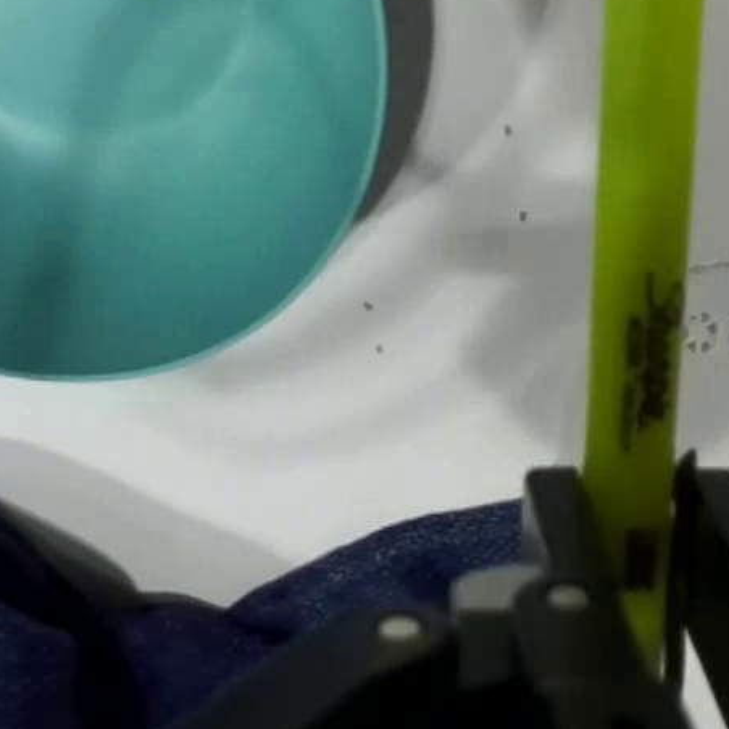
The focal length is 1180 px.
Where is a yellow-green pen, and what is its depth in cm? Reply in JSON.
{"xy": [631, 371], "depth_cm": 14.7}
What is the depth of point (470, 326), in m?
0.367
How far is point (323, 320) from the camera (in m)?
0.367
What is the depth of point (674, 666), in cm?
16.2
